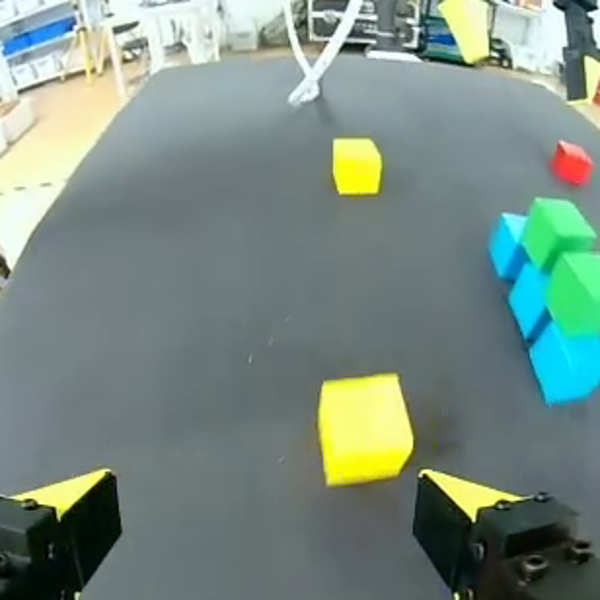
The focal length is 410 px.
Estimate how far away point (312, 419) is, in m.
0.18
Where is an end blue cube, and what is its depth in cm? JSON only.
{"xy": [509, 258], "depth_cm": 21.8}
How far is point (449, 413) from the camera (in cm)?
17.6
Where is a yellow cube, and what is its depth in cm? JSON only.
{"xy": [361, 413], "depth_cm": 14.7}
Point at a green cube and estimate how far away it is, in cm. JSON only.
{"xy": [587, 297], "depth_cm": 14.4}
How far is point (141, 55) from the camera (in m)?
3.06
